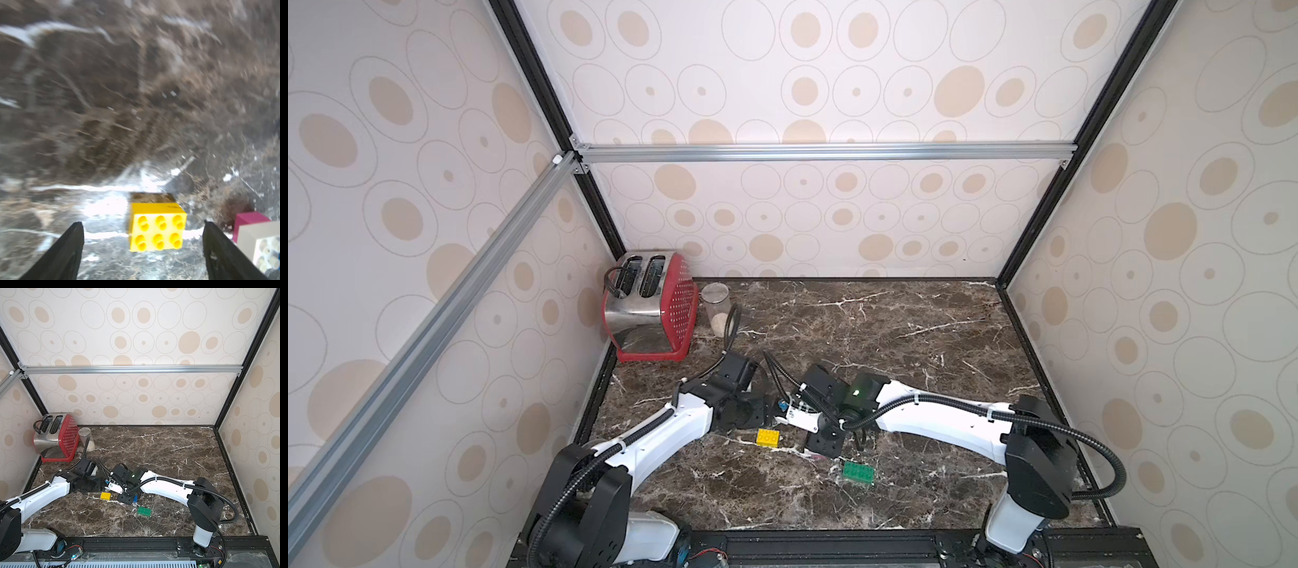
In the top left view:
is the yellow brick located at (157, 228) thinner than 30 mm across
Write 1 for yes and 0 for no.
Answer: 0
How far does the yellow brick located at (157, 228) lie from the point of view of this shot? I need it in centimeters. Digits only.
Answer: 13.6
